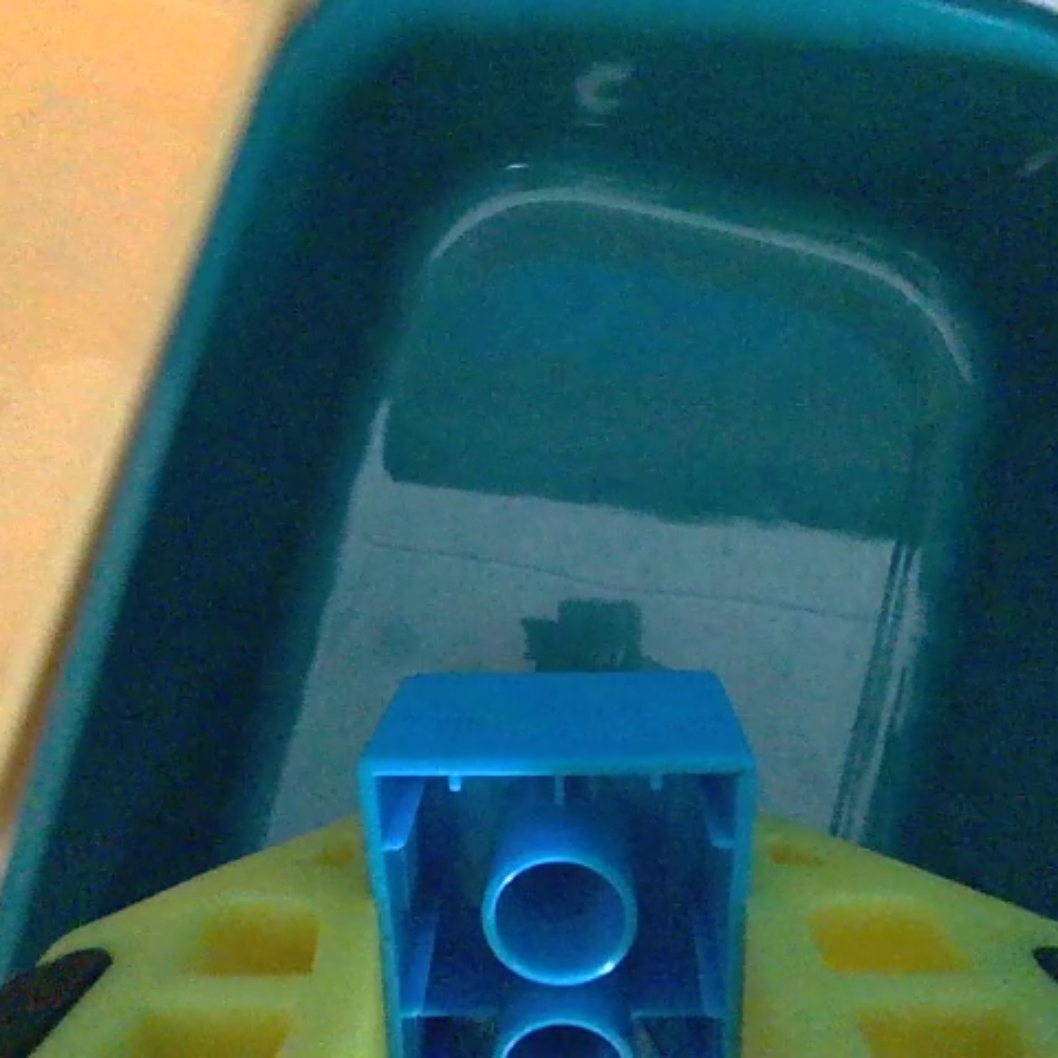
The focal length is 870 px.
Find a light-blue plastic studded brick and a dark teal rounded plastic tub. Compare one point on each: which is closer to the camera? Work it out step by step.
Light-blue plastic studded brick: at (556, 821), depth ≈ 7.6 cm
Dark teal rounded plastic tub: at (781, 342), depth ≈ 19.8 cm
Compare the depths: 7.6 < 19.8
Closer to the camera: light-blue plastic studded brick
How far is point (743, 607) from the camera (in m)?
0.193
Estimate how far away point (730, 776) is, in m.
0.070
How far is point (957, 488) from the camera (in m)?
0.190
